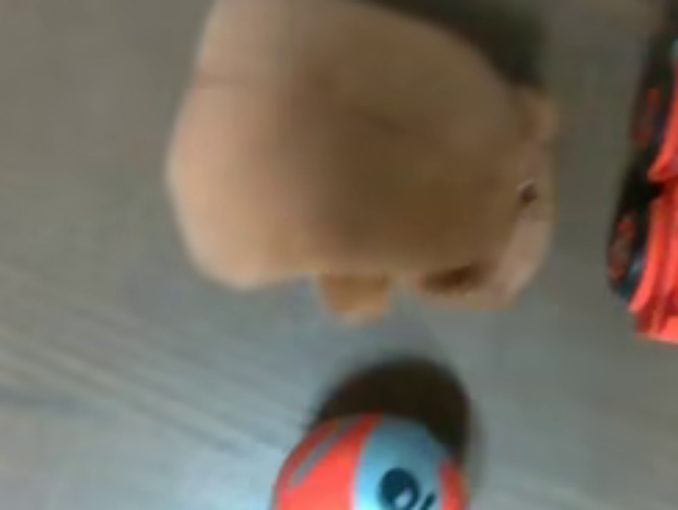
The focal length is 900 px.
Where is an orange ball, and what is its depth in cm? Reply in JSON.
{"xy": [369, 486], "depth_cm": 24.5}
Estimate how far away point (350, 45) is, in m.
0.218
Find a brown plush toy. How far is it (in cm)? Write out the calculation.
Location: (363, 178)
Edge pixels: (182, 111), (553, 213)
Size in pixels = √((553 - 182)² + (213 - 111)²) = 385 px
True size ≈ 10.1 cm
Depth = focal length · true size / size in pixels = 900 · 10.1 / 385 = 23.6 cm
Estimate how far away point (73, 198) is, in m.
0.297
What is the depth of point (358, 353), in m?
0.301
